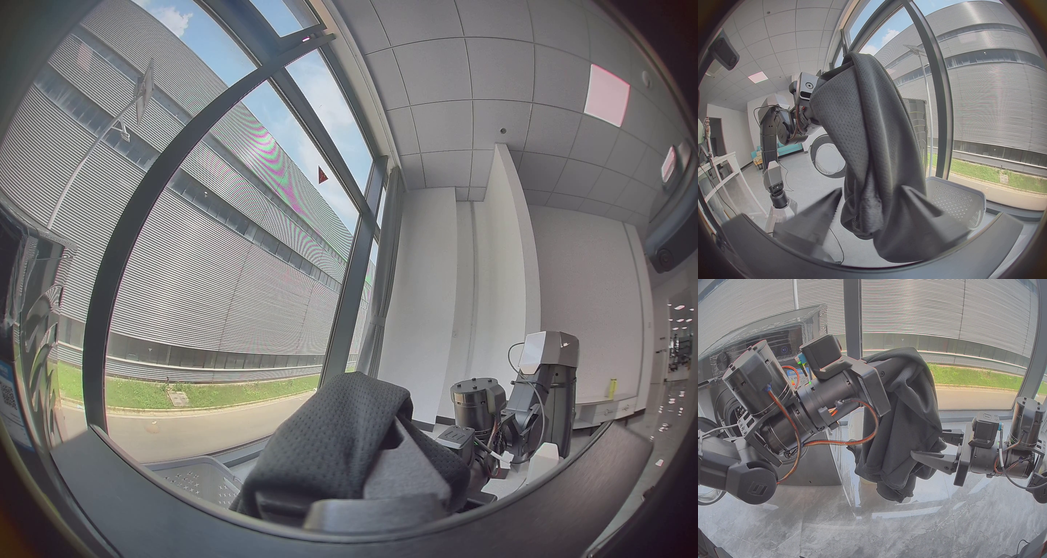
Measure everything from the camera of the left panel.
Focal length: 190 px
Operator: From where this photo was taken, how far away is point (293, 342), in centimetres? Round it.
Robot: 103 cm
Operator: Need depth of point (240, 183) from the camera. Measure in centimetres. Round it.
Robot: 68 cm
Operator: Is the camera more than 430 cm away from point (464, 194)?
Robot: no
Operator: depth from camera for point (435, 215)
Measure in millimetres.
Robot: 2090 mm
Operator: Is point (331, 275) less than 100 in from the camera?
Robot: yes
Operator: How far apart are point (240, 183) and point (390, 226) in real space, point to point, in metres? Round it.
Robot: 1.56 m
